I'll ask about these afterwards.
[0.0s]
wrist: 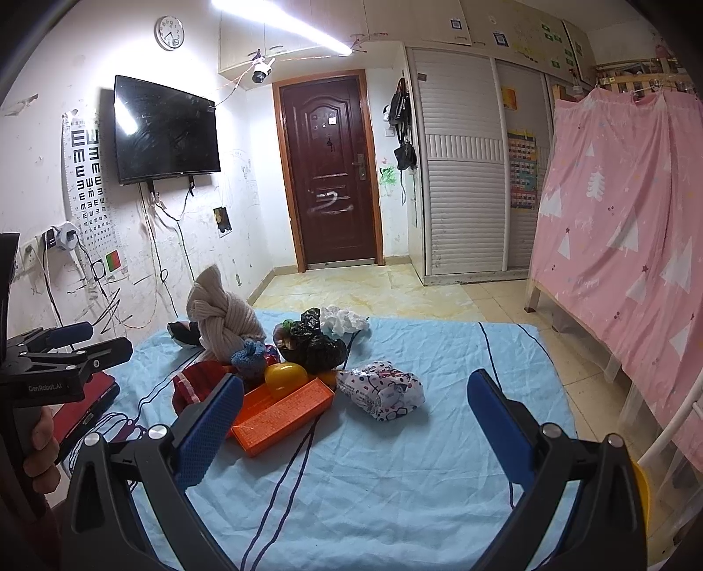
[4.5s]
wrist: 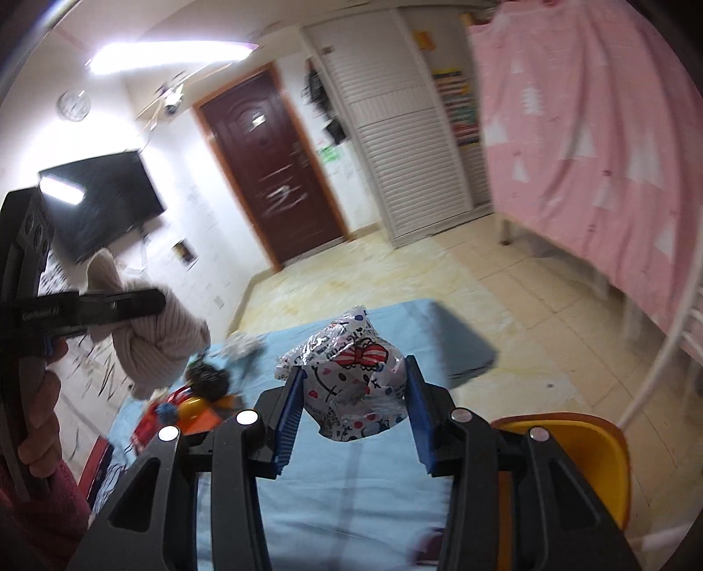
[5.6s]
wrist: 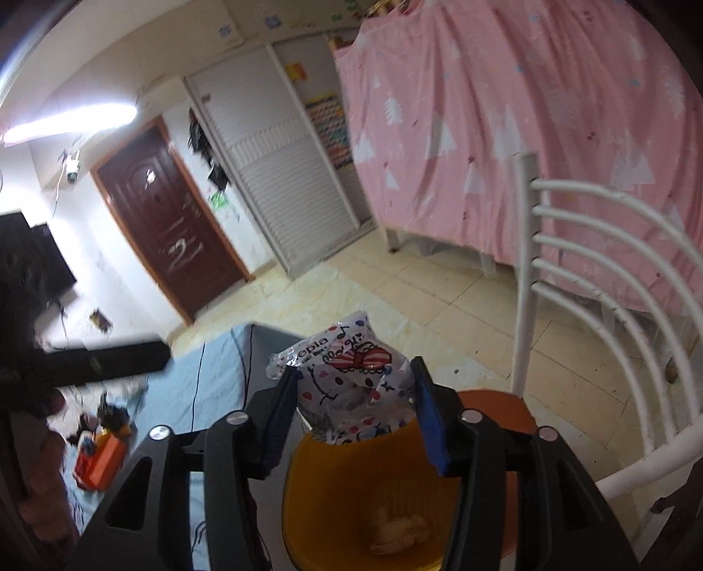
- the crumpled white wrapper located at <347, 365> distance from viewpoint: 11.8 cm.
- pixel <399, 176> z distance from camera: 139.7 cm.
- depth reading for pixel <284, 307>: 198.2 cm.
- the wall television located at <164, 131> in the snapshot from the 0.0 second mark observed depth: 92.4 cm.
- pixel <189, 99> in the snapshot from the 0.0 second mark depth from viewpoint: 105.0 cm.
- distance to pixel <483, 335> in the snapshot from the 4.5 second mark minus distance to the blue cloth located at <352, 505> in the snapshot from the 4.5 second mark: 101.5 cm.
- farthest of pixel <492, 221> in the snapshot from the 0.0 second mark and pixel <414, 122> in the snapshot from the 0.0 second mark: Pixel <492, 221> in the snapshot from the 0.0 second mark.
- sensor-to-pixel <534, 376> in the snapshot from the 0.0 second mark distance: 22.9 cm.
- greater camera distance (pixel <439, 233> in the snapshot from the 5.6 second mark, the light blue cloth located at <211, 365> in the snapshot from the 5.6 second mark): Pixel <439, 233> in the snapshot from the 5.6 second mark.
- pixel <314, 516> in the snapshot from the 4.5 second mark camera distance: 15.7 cm.
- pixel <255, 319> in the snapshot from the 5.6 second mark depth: 201.6 cm.
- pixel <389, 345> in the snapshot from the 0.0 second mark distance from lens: 31.5 cm.
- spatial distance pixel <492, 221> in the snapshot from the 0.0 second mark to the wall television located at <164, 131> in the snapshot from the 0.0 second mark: 236.7 cm.
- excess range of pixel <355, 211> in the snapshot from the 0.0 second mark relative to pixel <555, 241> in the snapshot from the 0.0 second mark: 131.6 cm.
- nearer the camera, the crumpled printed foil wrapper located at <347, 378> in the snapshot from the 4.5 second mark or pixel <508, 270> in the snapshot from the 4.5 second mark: The crumpled printed foil wrapper located at <347, 378> in the snapshot from the 4.5 second mark.
